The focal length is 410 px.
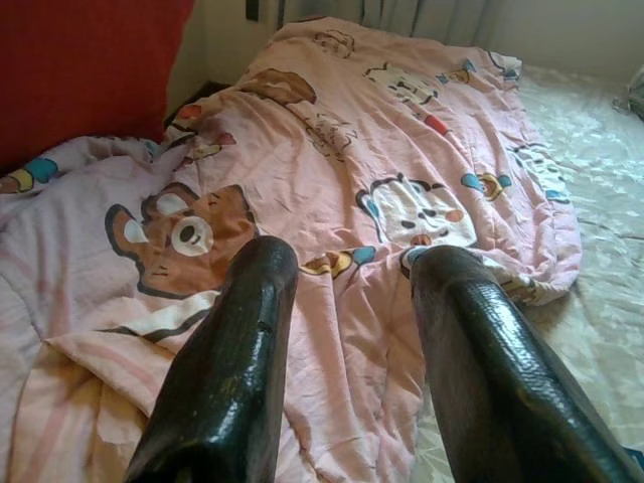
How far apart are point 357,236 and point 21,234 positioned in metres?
0.366

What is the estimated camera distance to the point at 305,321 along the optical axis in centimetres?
41.3

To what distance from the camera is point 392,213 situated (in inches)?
23.83

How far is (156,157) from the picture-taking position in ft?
2.181

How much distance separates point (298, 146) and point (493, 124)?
1.526ft

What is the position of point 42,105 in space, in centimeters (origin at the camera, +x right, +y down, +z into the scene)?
(-31.4, -16.1, 45.3)

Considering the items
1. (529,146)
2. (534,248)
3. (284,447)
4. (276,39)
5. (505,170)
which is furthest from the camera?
(276,39)

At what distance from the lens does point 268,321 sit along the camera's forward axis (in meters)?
0.069

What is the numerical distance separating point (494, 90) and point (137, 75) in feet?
2.728

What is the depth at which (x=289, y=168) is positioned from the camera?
0.635 m

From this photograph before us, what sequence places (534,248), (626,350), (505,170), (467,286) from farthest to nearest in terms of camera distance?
(505,170) > (534,248) > (626,350) > (467,286)

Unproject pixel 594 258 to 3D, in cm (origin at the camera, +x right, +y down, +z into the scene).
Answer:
(42.8, 1.6, 63.8)

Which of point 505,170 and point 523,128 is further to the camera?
point 523,128

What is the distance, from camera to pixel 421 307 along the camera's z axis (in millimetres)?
97

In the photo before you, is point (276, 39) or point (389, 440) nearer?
point (389, 440)

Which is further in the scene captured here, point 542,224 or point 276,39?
point 276,39

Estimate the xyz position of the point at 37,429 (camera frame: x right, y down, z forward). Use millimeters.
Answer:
(-202, 128, 289)

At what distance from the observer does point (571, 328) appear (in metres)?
0.526

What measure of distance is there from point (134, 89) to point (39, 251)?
320 millimetres

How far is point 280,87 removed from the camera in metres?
0.843

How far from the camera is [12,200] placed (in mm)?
413

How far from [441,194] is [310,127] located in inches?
10.46

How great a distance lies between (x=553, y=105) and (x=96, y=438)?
1.201m
